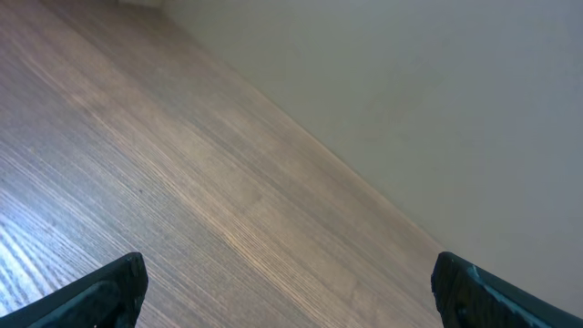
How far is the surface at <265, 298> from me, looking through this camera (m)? 0.284 metres
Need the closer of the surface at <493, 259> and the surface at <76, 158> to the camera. the surface at <76, 158>
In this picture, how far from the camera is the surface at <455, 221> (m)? 0.599 metres
